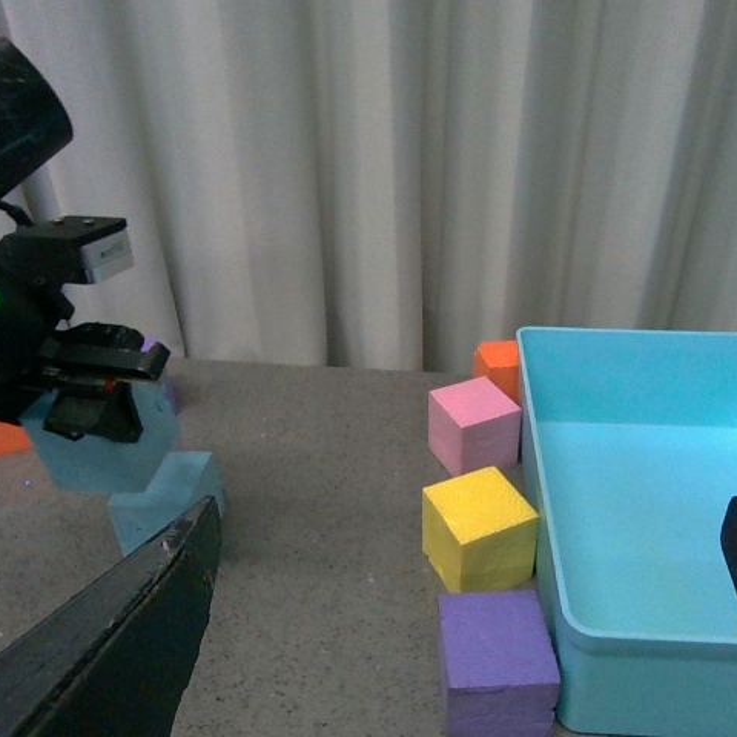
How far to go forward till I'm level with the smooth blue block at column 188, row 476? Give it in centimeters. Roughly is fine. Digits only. 26
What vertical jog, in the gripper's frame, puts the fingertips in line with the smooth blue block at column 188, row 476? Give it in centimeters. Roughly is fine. 21 down
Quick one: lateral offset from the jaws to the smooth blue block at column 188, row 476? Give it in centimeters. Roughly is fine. 17 left
